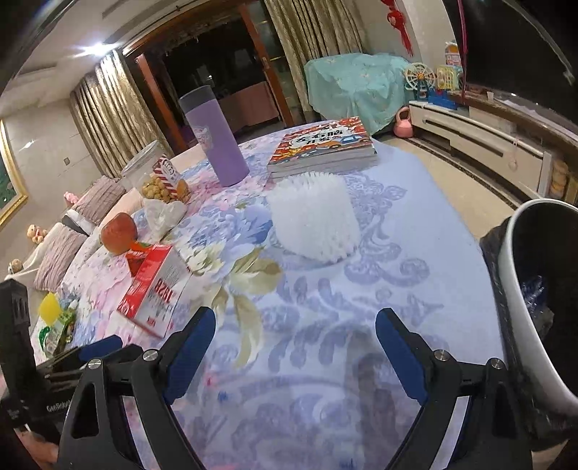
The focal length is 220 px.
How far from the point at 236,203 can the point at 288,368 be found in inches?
10.38

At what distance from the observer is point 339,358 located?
123 millimetres

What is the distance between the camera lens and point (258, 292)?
180 mm

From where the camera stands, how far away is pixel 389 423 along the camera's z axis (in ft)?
0.272

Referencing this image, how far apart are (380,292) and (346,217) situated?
0.061m

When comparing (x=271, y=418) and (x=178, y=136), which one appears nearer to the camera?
(x=271, y=418)

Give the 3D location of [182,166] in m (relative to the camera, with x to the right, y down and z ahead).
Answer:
(-0.842, -0.621, 1.466)

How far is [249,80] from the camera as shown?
2.716 m

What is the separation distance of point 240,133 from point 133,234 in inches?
141.46

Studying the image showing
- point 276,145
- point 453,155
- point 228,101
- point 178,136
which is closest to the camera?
point 276,145

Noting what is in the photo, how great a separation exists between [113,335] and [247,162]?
1.385ft

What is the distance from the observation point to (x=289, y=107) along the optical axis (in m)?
2.345

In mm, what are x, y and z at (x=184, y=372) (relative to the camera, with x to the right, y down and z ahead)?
(-44, 50, 72)

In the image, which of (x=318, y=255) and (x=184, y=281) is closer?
(x=318, y=255)

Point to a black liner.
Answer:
[541,289]

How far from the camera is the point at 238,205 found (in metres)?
0.324

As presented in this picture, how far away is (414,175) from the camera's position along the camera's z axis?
0.768ft

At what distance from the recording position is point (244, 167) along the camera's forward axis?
1.301 feet
